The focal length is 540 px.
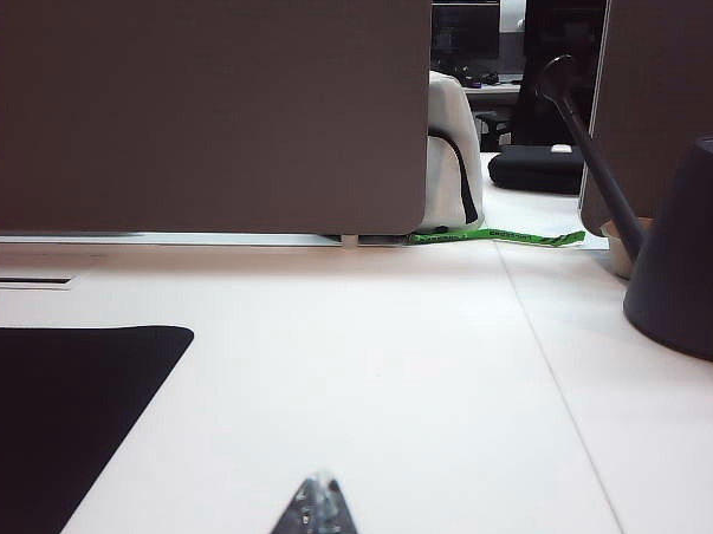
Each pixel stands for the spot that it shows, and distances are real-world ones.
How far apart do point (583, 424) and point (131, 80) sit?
0.628 m

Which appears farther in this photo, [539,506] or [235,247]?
[235,247]

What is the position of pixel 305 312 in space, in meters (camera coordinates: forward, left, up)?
(0.561, 0.053, -0.047)

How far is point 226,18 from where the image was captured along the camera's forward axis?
0.638 meters

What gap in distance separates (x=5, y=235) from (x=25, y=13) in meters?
0.322

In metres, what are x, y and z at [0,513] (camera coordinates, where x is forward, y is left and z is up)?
(0.319, 0.209, -0.145)

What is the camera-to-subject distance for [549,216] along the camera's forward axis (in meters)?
0.858

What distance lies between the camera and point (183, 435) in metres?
0.385

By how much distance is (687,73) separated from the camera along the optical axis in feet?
2.001

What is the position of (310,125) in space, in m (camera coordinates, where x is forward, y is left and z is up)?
(0.680, 0.058, 0.178)

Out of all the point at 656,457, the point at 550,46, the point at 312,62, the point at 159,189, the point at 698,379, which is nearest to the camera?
the point at 656,457

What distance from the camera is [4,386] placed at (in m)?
0.441

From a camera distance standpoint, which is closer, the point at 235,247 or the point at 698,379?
the point at 698,379

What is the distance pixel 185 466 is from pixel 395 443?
141mm

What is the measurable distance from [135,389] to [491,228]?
556 millimetres

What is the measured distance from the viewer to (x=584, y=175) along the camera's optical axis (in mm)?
695

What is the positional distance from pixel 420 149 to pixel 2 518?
1.809 feet

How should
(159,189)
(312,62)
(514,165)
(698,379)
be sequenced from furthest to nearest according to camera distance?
(514,165)
(159,189)
(312,62)
(698,379)

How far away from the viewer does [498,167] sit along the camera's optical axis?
40.20 inches

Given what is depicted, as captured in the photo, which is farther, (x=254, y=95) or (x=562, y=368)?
(x=254, y=95)

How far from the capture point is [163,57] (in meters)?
0.660

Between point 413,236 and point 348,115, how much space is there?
0.191 meters

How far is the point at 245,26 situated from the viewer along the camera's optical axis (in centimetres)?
64.0
